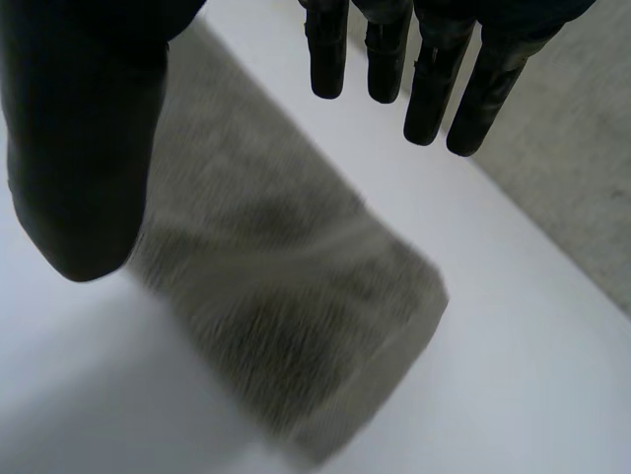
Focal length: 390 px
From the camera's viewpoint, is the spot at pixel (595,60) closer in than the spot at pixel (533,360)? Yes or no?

no

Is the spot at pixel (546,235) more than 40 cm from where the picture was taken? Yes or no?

yes

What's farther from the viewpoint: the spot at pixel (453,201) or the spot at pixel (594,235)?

the spot at pixel (594,235)

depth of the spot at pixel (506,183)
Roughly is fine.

62 cm

